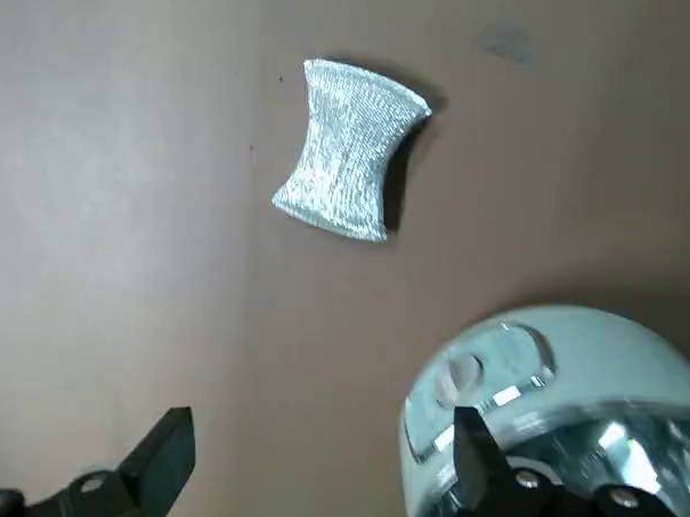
How far from the camera would you say the silver metallic sponge at x=350, y=153 is? A rough figure will do. Reply in plain English. Answer: Depth: 13 inches.
Work out how far the spot at x=463, y=438 is from the silver metallic sponge at x=350, y=153. A rough figure will do. Reply in plain English. Answer: Best guess: 10 inches.
How far would I have to move to get from the spot at x=551, y=98 to the spot at x=316, y=49 in a straight line? A rough figure will do. Reply in plain English. Answer: Approximately 7 inches.
Is it the spot at x=463, y=438 or the spot at x=614, y=101 that's farther from the camera? Reply in plain English. Answer: My answer is the spot at x=614, y=101.
Please give distance of the spot at x=390, y=456 from the spot at x=628, y=48. A rough figure will do. Reply in plain English. Answer: Around 16 inches, point to point.
What distance is there between the spot at x=89, y=311 and the spot at x=614, y=101? A rough figure will do. Reply in plain English. Answer: Approximately 19 inches.
Estimate the distance from the camera to the spot at x=89, y=311. A rough figure will do. Reply in plain English. Answer: I'd say 16 inches.
Work out how far the spot at x=390, y=456 is from the camera's viewpoint. A rough figure will do. Reply in plain English. Answer: The camera is 17 inches from the spot at x=390, y=456.
